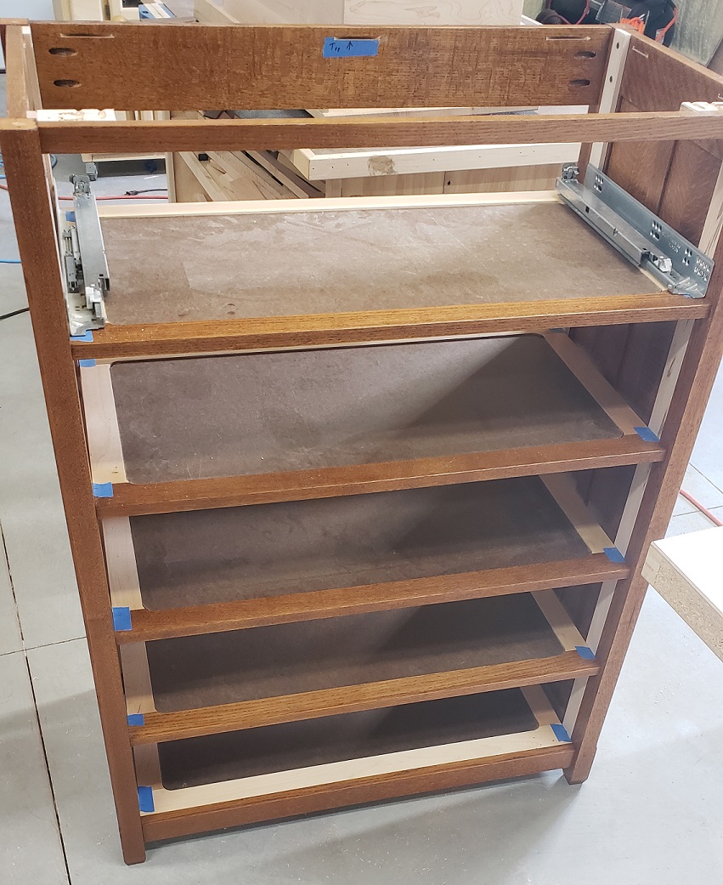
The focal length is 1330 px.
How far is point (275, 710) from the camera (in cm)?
217.5
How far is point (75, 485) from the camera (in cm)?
179.1
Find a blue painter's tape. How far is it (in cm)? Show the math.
Pixel: (349, 48)
Opposite edges: (324, 48), (378, 48)
Size in pixels = 378 - 324 = 54 px
Physical size ≈ 8.0 cm
Depth = focal length × physical size / size in pixels = 1330 × 8.0 / 54 = 197.0 cm
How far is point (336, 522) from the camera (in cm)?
228.4
